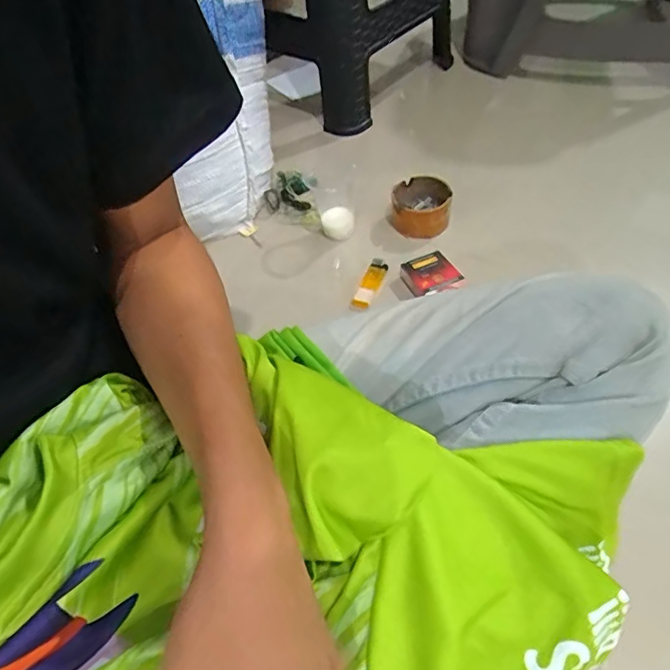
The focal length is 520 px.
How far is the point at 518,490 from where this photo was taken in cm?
33.0

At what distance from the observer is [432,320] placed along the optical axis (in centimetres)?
38.8

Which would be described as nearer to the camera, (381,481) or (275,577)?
(275,577)

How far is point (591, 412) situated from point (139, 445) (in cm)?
28.8

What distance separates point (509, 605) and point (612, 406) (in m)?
0.142

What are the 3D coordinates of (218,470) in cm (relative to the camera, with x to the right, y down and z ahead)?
(-5.9, 6.8, 26.5)

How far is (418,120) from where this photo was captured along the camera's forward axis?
114.3 cm

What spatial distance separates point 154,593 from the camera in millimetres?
302

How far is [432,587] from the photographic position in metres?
0.299

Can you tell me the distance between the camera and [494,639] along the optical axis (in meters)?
0.307

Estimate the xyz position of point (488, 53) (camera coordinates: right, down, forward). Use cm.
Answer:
(28.6, -52.4, 97.6)

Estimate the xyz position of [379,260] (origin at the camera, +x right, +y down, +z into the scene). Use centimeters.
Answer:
(5.7, -9.7, 67.6)

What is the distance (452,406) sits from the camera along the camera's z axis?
0.354m

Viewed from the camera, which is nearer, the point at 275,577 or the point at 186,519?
the point at 275,577

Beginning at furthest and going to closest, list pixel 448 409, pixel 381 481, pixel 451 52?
pixel 451 52
pixel 448 409
pixel 381 481

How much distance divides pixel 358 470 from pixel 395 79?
1.041m

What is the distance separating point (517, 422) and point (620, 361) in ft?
0.256

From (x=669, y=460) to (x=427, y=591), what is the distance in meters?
0.271

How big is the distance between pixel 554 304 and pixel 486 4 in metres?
0.835

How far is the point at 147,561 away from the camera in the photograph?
1.010 ft

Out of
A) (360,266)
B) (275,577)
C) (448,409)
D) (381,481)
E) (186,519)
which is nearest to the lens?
(275,577)

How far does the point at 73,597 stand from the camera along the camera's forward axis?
27.8 centimetres

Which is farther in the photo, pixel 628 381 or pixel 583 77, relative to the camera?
pixel 583 77
